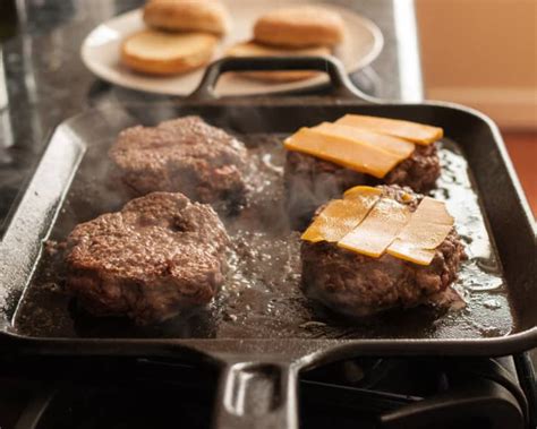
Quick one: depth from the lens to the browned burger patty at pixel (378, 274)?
0.767 metres
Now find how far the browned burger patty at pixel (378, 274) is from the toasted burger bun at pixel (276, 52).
0.399 metres
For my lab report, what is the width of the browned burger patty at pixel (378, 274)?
0.093 metres
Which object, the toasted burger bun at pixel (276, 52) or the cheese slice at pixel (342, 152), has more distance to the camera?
the toasted burger bun
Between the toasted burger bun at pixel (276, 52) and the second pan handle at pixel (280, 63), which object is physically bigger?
the second pan handle
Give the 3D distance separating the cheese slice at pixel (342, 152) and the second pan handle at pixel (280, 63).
0.137 metres
